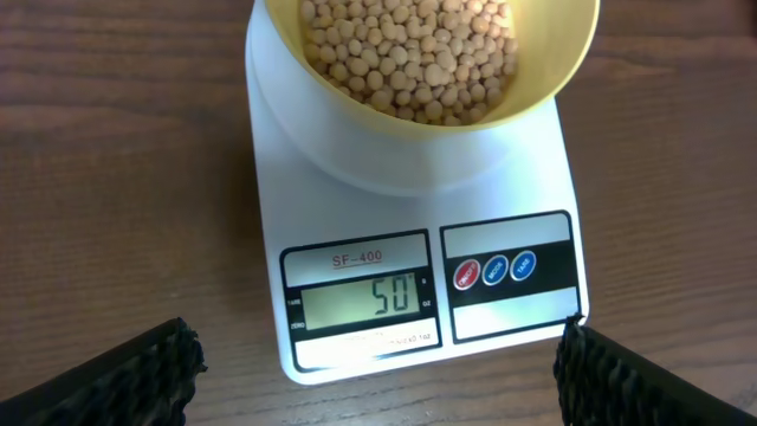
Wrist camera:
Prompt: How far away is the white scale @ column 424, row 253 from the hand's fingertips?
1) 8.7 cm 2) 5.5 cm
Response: 1

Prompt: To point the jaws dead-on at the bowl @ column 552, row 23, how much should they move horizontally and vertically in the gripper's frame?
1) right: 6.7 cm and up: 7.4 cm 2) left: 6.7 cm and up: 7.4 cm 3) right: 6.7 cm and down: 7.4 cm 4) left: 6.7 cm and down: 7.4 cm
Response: 1

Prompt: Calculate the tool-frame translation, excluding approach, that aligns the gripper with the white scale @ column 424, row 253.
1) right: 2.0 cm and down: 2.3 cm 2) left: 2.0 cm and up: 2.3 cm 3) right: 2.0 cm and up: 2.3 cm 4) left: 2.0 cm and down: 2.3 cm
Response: 1

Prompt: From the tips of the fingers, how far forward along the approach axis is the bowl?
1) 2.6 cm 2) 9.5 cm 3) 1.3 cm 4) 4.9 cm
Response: 2

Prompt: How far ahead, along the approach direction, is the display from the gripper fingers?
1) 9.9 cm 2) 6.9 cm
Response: 2

